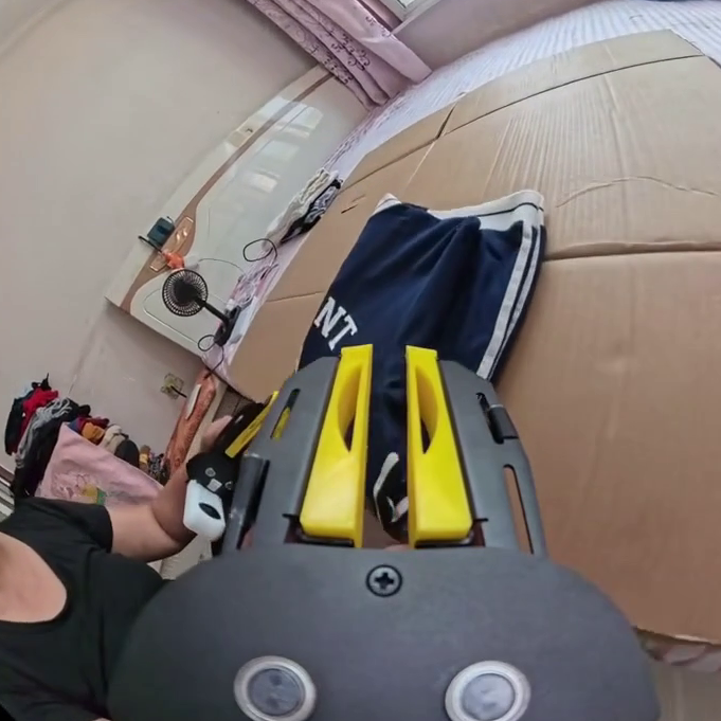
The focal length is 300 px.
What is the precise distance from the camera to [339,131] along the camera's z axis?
5091 mm

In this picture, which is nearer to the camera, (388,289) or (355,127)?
(388,289)

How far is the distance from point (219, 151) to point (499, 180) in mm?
5211

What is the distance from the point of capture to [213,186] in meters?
4.134

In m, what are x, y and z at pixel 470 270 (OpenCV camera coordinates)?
(0.321, -0.267, 0.808)

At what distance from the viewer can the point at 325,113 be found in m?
4.903

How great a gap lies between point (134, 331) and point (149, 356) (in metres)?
0.476

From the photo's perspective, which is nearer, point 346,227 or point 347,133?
point 346,227

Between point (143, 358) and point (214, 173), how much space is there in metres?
3.301

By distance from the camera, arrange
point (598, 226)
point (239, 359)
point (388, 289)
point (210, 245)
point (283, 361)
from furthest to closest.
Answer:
point (210, 245) > point (239, 359) > point (283, 361) > point (388, 289) > point (598, 226)

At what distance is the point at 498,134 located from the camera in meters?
1.221

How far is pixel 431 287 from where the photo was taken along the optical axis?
826mm

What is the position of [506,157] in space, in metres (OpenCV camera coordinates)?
(0.654, -0.943, 1.070)

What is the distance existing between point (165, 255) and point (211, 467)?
14.173 ft

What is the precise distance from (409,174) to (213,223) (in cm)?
369.6

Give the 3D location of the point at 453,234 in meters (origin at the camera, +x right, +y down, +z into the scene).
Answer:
(0.299, -0.414, 0.886)

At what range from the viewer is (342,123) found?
5098mm

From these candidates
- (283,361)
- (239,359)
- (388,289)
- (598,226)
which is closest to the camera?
(598,226)

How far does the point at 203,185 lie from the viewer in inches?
160.34

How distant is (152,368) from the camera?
4360 mm

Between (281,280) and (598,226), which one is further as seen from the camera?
(281,280)

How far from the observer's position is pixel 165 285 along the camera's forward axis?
10.504 feet

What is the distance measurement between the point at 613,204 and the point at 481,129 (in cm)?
125.8
